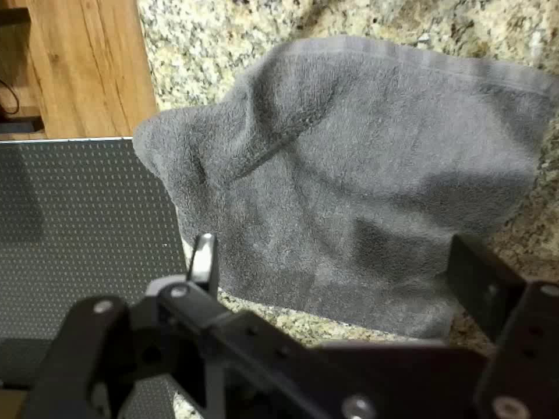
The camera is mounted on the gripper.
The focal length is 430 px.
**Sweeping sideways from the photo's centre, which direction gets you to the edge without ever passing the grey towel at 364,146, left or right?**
left

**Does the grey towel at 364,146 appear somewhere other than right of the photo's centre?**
no

